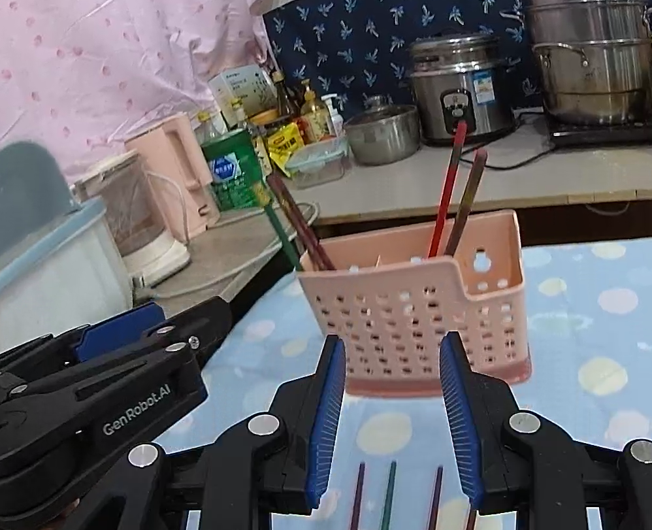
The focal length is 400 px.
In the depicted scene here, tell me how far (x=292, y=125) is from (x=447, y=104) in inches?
17.07

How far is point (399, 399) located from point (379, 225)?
422 mm

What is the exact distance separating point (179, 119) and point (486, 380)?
2.463 ft

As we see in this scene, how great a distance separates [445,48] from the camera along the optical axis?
30.74 inches

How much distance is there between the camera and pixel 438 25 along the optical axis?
3.179 feet

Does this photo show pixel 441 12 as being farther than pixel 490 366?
Yes

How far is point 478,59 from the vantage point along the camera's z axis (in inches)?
30.66

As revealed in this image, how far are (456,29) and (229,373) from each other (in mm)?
1036

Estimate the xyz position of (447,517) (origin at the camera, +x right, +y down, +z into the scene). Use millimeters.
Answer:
(81, 187, 246)

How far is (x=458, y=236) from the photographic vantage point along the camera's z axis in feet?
0.919

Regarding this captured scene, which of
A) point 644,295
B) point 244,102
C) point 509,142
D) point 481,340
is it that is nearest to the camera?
point 481,340

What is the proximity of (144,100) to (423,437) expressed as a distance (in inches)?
35.74

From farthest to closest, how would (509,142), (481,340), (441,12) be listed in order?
(441,12) → (509,142) → (481,340)

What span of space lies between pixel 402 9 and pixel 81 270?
1052 millimetres

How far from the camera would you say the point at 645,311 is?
0.323 meters

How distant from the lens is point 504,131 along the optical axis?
85.9 cm

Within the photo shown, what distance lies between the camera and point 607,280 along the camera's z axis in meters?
0.387

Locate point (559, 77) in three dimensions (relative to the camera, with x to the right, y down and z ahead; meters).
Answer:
(0.448, -0.373, 0.639)

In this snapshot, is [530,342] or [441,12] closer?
[530,342]

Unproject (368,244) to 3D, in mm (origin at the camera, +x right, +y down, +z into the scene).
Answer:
(39, -18, 367)

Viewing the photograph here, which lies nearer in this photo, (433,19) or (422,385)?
(422,385)

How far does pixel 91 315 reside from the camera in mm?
454

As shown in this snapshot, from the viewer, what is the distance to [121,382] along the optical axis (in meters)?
0.099
